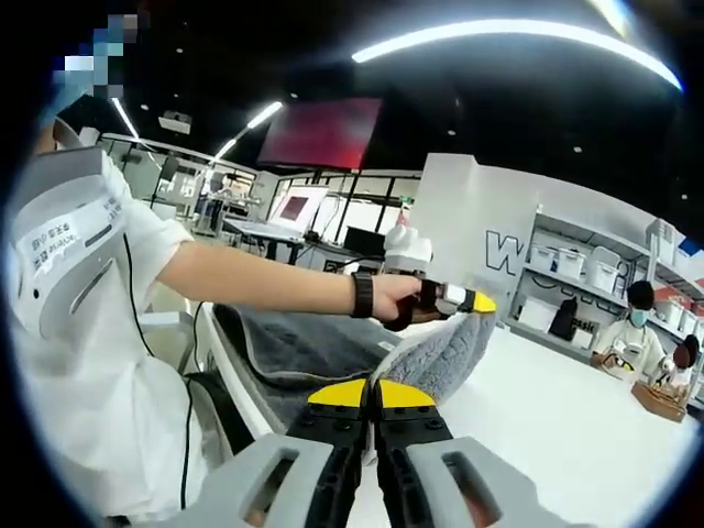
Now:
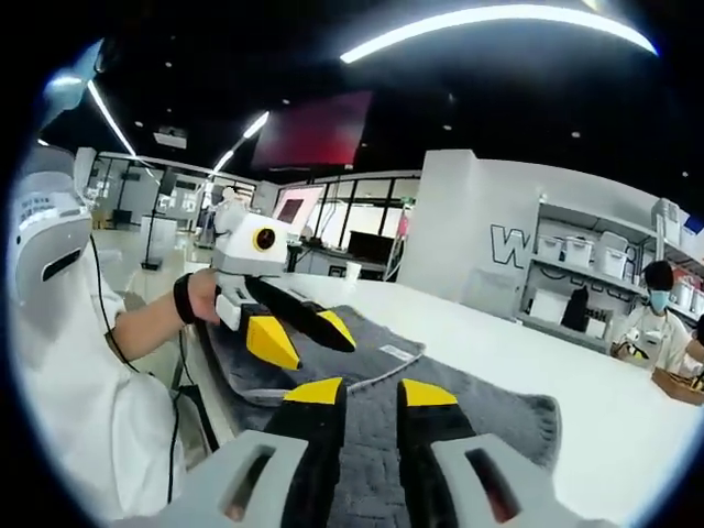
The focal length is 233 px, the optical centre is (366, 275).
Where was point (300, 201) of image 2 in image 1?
[305, 199]
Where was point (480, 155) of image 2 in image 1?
[481, 162]
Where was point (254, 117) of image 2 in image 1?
[260, 108]
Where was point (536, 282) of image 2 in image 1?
[526, 289]
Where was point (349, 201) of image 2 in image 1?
[348, 197]
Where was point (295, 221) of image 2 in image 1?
[299, 219]
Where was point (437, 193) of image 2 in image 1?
[436, 195]
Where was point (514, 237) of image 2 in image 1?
[508, 244]
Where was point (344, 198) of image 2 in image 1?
[343, 193]
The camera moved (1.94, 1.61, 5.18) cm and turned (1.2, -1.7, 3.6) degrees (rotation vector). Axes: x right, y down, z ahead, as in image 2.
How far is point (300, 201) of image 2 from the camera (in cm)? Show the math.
Match in image 1: (305, 199)
Lens distortion: small
Corrected for the turn = (305, 199) rotated by (-1.2, 1.7, -3.6) degrees = (308, 209)
Shift in x = 308 - 300 = 8 px, too small to triangulate
Depth by eye ≈ 89.9 cm
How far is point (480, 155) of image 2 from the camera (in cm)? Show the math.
Match in image 1: (481, 162)
Lens distortion: too large to triangulate
Depth by eye ≈ 261.3 cm
